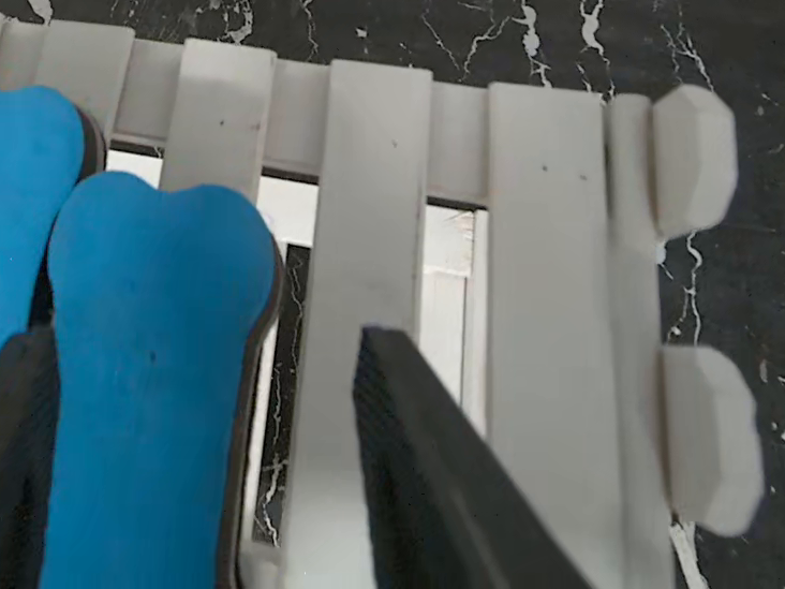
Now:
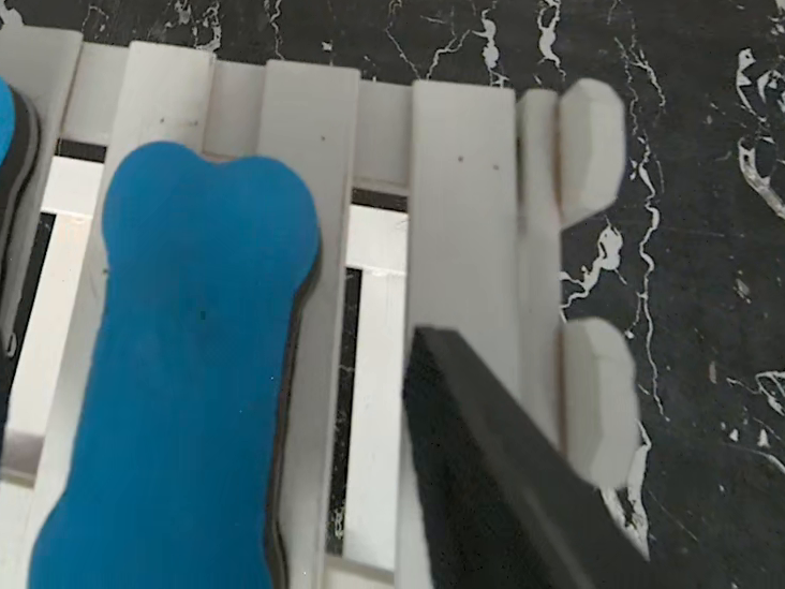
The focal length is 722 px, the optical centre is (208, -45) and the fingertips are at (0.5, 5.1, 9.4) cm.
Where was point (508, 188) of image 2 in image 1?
[597, 199]
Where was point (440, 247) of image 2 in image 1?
[524, 261]
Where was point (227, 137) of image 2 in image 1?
[290, 142]
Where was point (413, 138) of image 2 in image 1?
[492, 145]
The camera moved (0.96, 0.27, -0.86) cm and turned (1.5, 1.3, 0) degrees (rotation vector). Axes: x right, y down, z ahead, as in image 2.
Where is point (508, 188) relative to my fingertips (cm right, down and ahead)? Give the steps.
Same point in image 1: (597, 199)
Lens distortion: small
Without the rotation = (597, 199) rotated by (-1.5, -1.3, 0) degrees = (580, 217)
Parallax in x = 580 - 508 = 72 px
Pixels from centre = 580 - 208 = 372 px
Depth = (focal length · move right - pixels from centre · move ahead) / parallax = (722 · 0.96 - 372 · (-0.86)) / 72 = (693.12 - (-319.92)) / 72 = 1013.04 / 72 = 14.1 cm
Right of the camera ≈ 5.9 cm
Down from the camera ≈ 4.2 cm
Offset = (right, down, depth) - fingertips = (5.9, 4.2, 14.1) - (0.5, 5.1, 9.4) = (5.4, -0.9, 4.7) cm
Is that point where the fingertips would close? no
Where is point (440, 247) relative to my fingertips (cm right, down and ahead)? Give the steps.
Same point in image 1: (524, 261)
Lens distortion: small
Without the rotation = (524, 261) rotated by (-1.5, -1.3, 0) degrees = (508, 280)
Parallax in x = 508 - 440 = 68 px
Pixels from centre = 508 - 208 = 300 px
Depth = (focal length · move right - pixels from centre · move ahead) / parallax = (722 · 0.96 - 300 · (-0.86)) / 68 = (693.12 - (-258)) / 68 = 951.12 / 68 = 14.0 cm
Right of the camera ≈ 4.5 cm
Down from the camera ≈ 5.3 cm
Offset = (right, down, depth) - fingertips = (4.5, 5.3, 14.0) - (0.5, 5.1, 9.4) = (4.0, 0.2, 4.6) cm
Is that point where the fingertips would close? no
